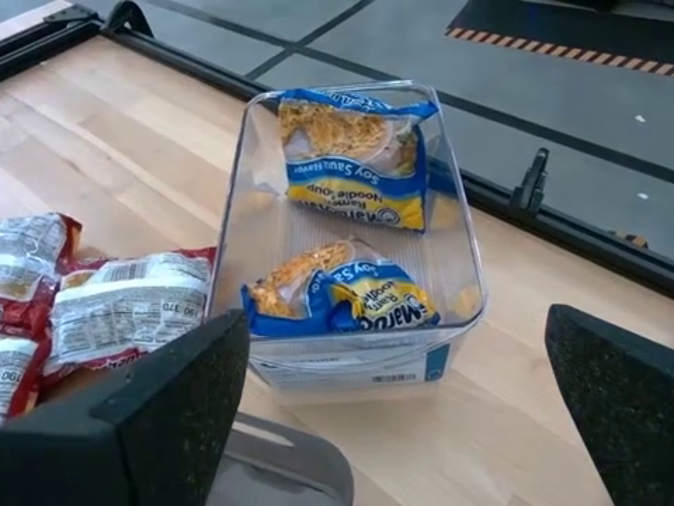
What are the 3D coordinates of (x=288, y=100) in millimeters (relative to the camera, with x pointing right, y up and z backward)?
(-39, 125, -377)

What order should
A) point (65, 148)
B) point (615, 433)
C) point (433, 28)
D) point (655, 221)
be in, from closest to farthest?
1. point (615, 433)
2. point (65, 148)
3. point (655, 221)
4. point (433, 28)

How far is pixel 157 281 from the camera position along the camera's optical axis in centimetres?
34.8

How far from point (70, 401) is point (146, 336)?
0.29 metres

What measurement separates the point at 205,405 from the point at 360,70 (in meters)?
2.32

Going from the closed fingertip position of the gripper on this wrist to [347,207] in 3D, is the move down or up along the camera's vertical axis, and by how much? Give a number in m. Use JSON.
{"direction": "up", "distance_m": 0.057}

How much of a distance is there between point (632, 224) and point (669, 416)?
5.397 ft

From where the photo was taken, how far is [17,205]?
0.48 m

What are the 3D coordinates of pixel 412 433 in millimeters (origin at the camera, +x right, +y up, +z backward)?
(50, -119, -298)

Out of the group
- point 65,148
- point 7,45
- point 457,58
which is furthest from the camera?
point 457,58

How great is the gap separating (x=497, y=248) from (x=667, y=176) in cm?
157.3

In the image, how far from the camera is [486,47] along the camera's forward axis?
221.5 cm

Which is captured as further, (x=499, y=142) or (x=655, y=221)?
(x=499, y=142)

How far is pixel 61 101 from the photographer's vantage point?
0.61m

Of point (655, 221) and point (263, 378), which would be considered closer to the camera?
point (263, 378)

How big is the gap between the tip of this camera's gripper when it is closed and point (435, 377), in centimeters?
22.3

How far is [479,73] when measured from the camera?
2.08 m

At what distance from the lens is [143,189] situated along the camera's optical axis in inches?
18.91

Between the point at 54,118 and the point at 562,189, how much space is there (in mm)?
1516

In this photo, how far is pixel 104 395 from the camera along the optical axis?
66 millimetres

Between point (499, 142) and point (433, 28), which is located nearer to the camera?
point (499, 142)

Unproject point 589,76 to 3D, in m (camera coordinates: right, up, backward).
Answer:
(1.122, 0.784, -1.963)

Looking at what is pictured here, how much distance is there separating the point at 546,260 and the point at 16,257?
17.11 inches

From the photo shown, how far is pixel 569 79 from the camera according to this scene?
1967 millimetres

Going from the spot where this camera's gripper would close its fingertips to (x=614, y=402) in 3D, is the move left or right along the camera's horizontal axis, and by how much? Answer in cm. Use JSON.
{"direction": "right", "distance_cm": 3.5}

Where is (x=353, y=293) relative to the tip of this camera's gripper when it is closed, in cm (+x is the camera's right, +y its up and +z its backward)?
(-0.5, -0.7, -18.3)

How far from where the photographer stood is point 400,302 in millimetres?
296
